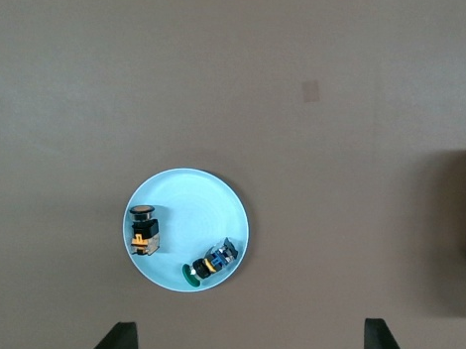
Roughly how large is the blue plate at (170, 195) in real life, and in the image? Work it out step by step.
True size ≈ 18.5 cm
Opposite edges: (123, 230), (249, 230)
Size in pixels = 249 - 123 = 126 px
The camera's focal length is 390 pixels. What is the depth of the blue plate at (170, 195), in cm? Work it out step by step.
Distance from the camera = focal length × true size / size in pixels = 390 × 18.5 / 126 = 57.3 cm
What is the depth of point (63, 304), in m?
0.597
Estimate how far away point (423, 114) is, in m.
0.551
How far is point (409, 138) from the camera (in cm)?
55.6
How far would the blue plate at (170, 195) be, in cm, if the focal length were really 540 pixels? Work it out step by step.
Distance from the camera = focal length × true size / size in pixels = 540 × 18.5 / 126 = 79.3 cm
